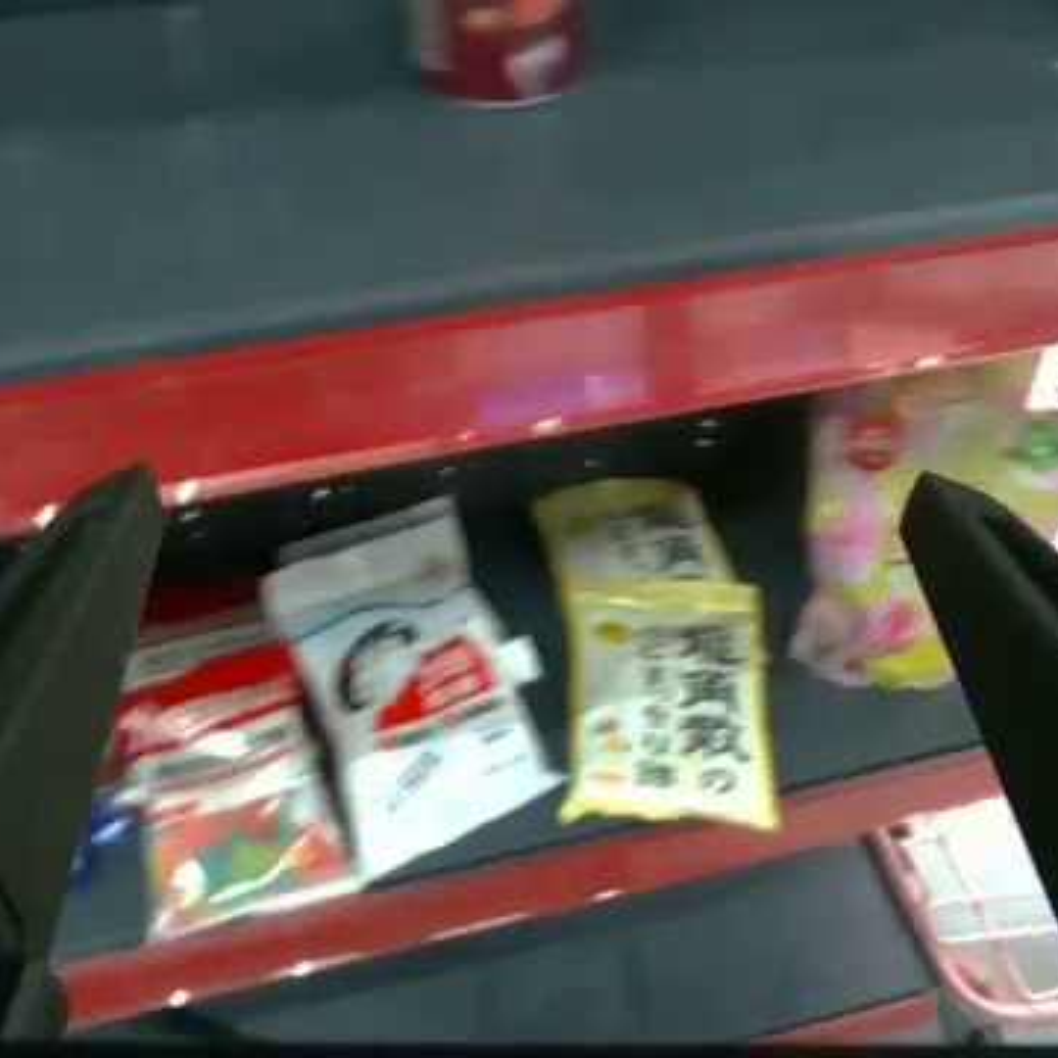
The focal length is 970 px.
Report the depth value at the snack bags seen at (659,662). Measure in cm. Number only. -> 66.6
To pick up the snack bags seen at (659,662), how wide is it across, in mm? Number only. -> 127
